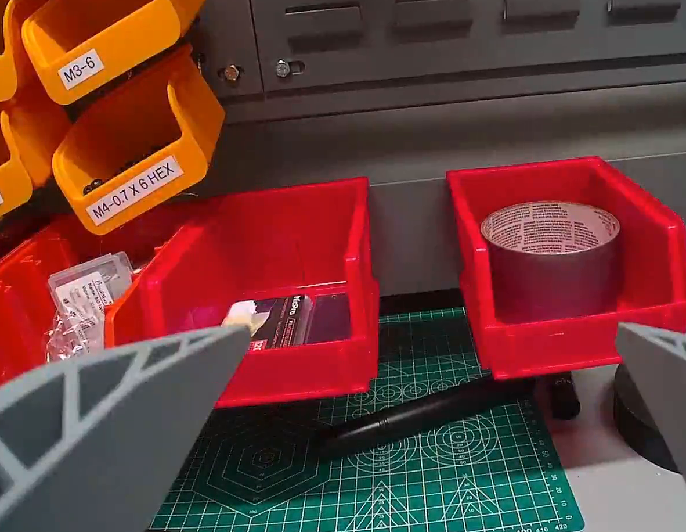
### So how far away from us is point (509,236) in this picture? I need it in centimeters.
31

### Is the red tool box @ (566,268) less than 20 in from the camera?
yes

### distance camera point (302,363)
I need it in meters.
0.27

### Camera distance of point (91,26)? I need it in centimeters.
35

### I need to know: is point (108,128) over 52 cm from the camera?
no

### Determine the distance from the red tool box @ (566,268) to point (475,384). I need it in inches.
5

